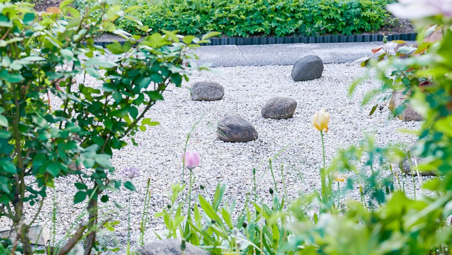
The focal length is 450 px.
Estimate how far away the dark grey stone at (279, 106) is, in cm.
409.8
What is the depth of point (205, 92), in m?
4.555
